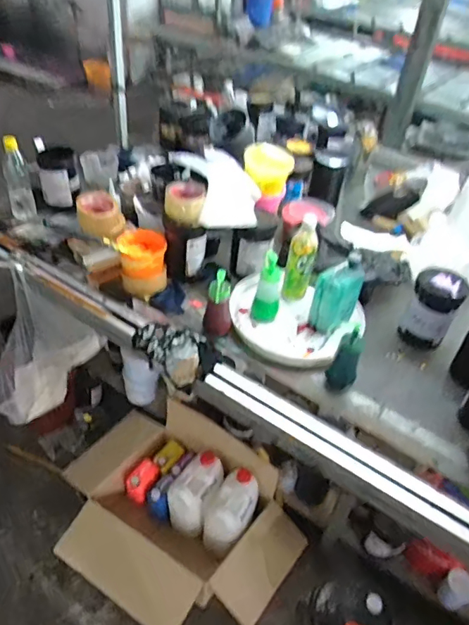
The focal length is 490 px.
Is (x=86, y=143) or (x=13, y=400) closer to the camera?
(x=13, y=400)

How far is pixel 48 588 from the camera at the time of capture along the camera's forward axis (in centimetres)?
137.5

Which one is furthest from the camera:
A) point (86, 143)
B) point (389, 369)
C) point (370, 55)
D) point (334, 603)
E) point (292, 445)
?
point (370, 55)

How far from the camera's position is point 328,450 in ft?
2.787

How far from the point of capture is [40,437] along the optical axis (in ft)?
5.510

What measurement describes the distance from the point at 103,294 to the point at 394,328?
669 millimetres

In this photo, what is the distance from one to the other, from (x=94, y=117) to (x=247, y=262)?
1.636 metres

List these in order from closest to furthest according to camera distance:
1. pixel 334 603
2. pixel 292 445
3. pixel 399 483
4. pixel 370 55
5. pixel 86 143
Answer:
pixel 399 483 < pixel 292 445 < pixel 334 603 < pixel 86 143 < pixel 370 55

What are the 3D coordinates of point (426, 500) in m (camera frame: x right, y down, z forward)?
(0.309, 0.302, 0.776)

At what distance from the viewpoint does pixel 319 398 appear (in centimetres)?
98.5

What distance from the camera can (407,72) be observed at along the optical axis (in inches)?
82.19

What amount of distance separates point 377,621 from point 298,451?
635 mm

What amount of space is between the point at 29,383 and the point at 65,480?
46.0cm

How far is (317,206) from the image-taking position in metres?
1.296

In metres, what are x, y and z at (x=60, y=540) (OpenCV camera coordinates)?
(-0.506, 0.666, 1.393)

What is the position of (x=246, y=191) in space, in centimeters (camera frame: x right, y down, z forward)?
(2.7, -28.4, 114.8)

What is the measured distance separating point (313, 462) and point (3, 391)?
2.738 feet

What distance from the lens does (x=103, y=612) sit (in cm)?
135.6

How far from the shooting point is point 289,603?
4.447 feet

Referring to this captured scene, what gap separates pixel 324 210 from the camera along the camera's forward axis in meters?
1.328

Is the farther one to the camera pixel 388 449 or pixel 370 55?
pixel 370 55

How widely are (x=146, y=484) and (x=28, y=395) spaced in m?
0.473

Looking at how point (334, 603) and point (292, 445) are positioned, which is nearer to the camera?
point (292, 445)
